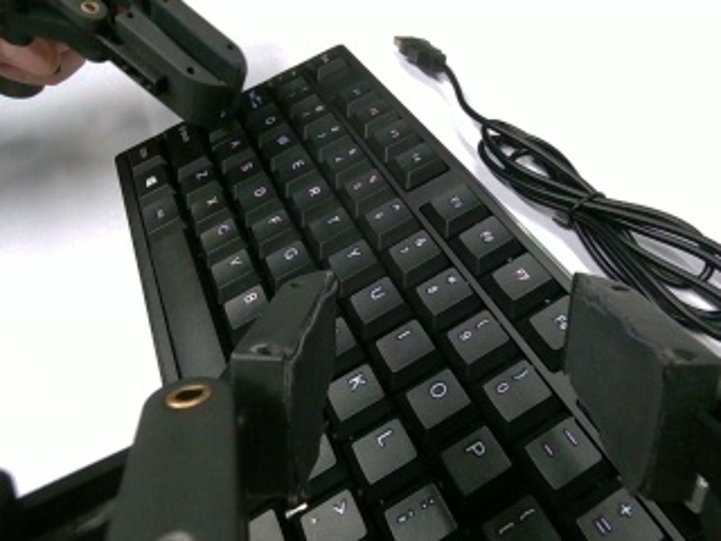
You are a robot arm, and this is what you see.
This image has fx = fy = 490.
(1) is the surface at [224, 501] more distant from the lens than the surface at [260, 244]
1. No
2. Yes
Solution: 1
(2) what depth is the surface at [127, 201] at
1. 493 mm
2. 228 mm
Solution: 2
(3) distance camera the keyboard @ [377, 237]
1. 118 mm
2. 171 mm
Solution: 2
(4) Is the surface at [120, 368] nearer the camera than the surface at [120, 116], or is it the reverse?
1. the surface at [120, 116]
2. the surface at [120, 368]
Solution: 2
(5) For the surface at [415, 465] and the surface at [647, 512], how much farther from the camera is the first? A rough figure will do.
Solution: 21 mm
